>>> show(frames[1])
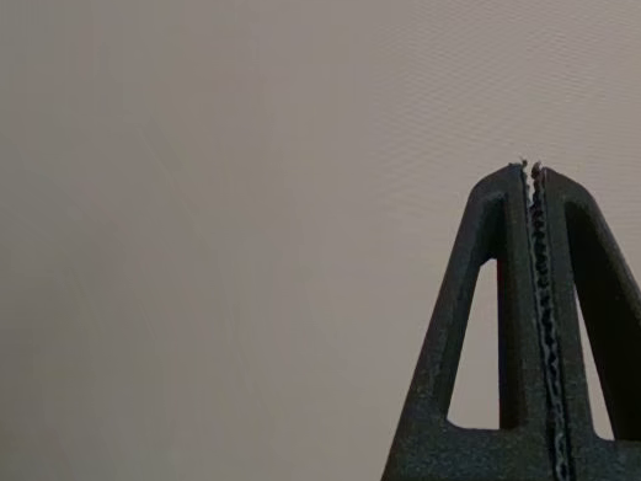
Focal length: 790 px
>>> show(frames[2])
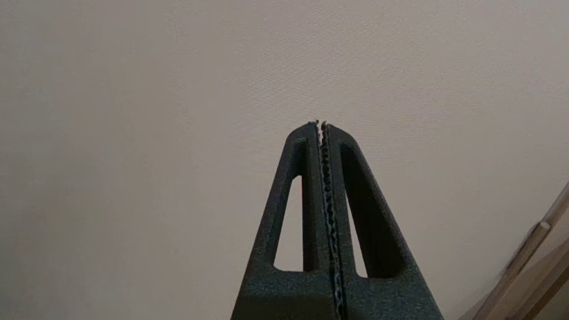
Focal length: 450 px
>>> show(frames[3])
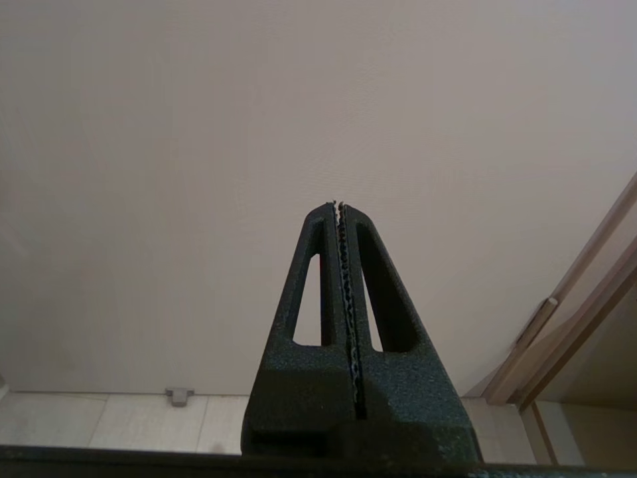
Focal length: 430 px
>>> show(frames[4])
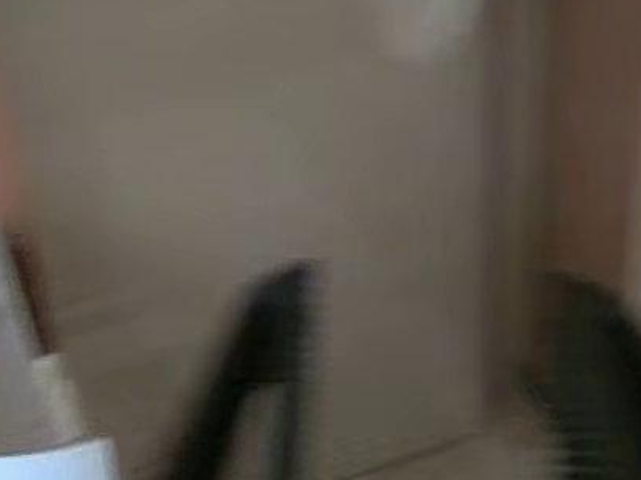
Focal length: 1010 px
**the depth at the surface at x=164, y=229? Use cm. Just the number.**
78.6

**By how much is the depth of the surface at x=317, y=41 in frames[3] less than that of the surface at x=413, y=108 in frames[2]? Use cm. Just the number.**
9.3

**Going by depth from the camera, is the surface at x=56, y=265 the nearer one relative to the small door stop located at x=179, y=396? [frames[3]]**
yes

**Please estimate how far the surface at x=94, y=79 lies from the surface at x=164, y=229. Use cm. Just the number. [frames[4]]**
14.1

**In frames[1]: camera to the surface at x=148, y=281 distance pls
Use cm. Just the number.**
43.2

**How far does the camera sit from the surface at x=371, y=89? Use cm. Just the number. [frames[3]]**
31.4

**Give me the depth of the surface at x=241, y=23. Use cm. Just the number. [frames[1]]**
32.9

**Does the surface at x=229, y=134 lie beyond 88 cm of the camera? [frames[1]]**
no

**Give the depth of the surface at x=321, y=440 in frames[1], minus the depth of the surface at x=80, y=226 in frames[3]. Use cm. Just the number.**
16.4

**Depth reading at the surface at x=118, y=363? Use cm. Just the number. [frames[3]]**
51.3

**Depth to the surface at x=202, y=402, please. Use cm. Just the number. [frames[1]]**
50.4

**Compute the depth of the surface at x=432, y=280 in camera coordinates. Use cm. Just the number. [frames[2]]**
57.4

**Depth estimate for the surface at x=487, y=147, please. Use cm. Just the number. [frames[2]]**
41.9

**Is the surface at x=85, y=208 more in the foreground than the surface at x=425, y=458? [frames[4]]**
yes

